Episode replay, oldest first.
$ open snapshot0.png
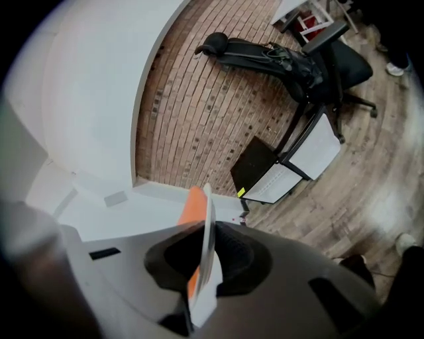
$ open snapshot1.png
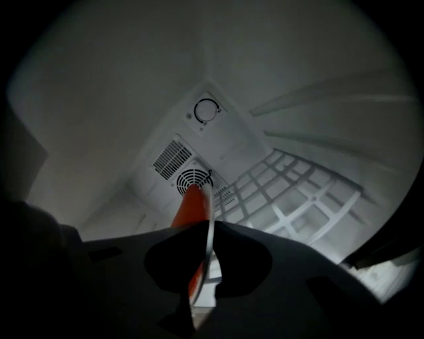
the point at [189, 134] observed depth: 0.183 meters
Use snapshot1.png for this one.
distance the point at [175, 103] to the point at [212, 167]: 0.144 meters
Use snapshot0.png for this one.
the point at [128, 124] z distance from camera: 0.571 meters
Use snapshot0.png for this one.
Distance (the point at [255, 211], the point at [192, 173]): 0.898 meters
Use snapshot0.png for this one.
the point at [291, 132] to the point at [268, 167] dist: 0.731 meters
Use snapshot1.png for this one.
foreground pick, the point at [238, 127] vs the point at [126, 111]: the point at [126, 111]
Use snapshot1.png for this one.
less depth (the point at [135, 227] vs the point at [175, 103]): the point at [175, 103]
